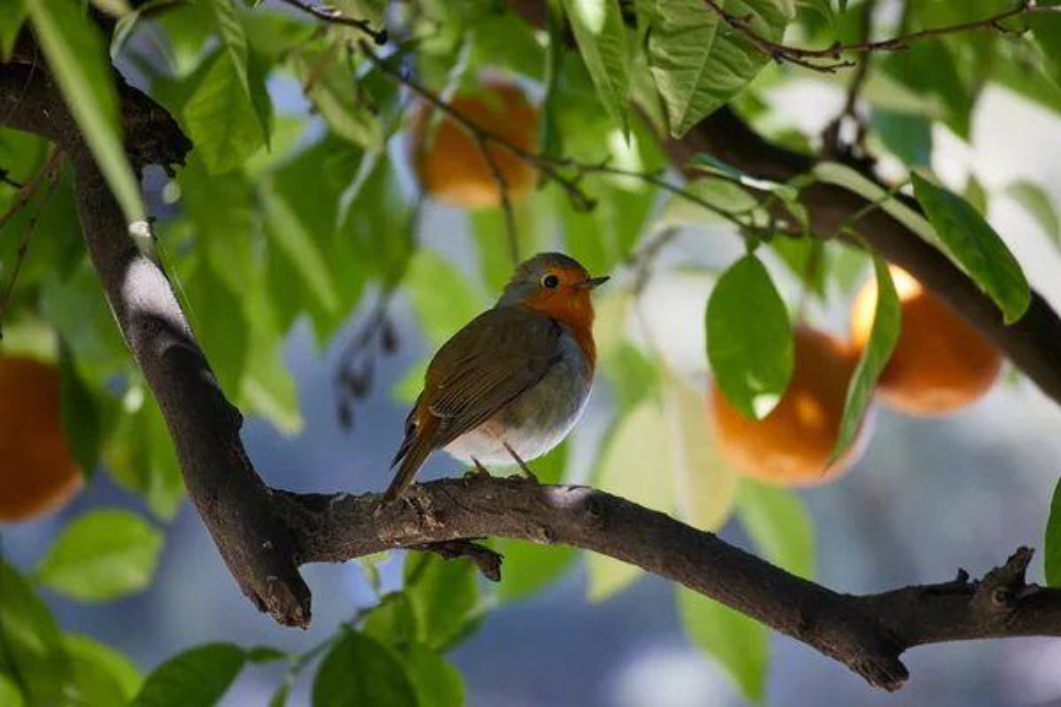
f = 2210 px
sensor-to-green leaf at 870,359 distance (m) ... 0.844
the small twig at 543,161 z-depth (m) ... 0.966
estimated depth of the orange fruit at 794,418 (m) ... 0.985
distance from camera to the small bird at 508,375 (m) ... 0.891
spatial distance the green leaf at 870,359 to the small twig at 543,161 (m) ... 0.194
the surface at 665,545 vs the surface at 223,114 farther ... surface at 223,114
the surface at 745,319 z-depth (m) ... 0.855
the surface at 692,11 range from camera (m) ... 0.736
